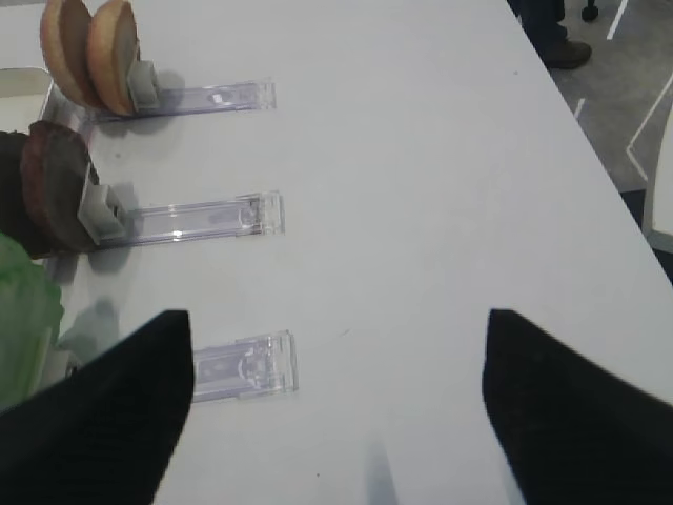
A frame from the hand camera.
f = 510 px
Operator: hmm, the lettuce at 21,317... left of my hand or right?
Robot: left
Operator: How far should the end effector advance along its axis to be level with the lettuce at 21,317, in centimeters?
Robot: roughly 10.6 centimeters
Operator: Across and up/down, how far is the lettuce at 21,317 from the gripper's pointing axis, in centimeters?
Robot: 14.6 centimeters to the left / 5.5 centimeters down
